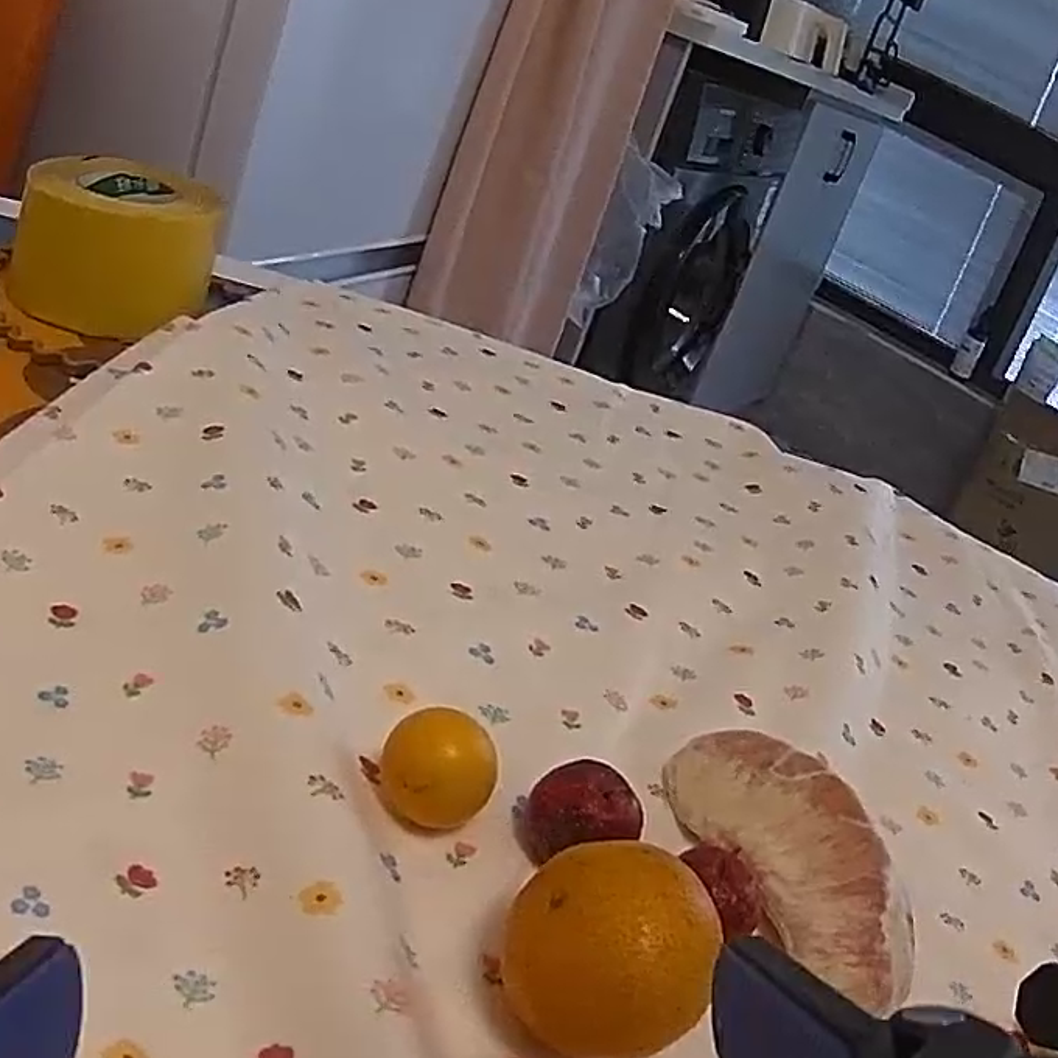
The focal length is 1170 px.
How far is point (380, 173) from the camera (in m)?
1.02
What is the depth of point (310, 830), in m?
0.22
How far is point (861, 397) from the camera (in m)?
2.61
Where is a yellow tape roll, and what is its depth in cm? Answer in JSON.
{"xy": [115, 238], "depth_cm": 38.7}
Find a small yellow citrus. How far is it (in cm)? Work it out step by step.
Pixel: (434, 766)
Edges: (437, 707), (437, 830)
Apparent size = 830 - 707 = 123 px
Physical size ≈ 2.6 cm
Distance from the camera = focal length × physical size / apparent size = 1170 × 2.6 / 123 = 24.7 cm
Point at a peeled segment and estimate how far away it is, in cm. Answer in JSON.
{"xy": [755, 794], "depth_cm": 27.2}
